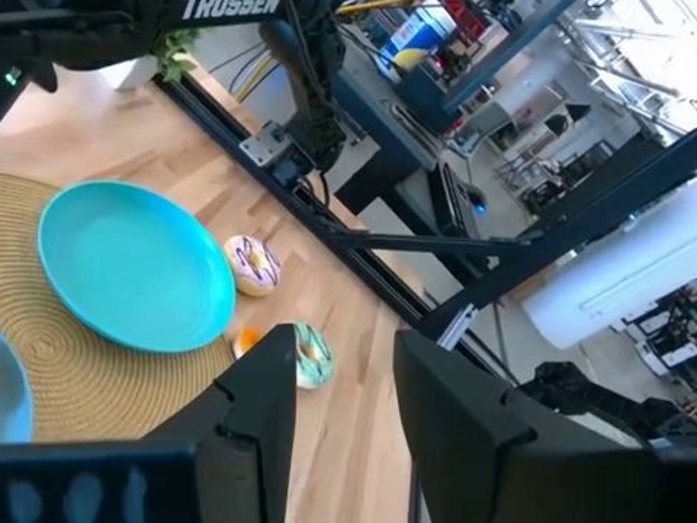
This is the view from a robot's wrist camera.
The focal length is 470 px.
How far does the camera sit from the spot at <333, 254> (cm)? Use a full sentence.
The camera depth at the spot at <333, 254> is 78.8 centimeters.
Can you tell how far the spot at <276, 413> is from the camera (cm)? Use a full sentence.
The spot at <276, 413> has a depth from the camera of 6.6 centimeters.
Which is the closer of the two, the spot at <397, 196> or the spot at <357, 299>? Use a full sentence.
Of the spot at <357, 299> and the spot at <397, 196>, the one nearer the lens is the spot at <357, 299>.
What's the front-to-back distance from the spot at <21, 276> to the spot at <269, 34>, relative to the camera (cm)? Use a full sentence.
Seen from the camera, the spot at <269, 34> lies further off than the spot at <21, 276> by about 6.2 centimeters.
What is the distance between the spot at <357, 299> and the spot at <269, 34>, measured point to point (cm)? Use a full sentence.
The vector from the spot at <357, 299> to the spot at <269, 34> has a length of 43.5 centimeters.
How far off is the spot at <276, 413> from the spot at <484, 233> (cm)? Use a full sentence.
The direct distance between the spot at <484, 233> and the spot at <276, 413> works out to 118.7 centimeters.
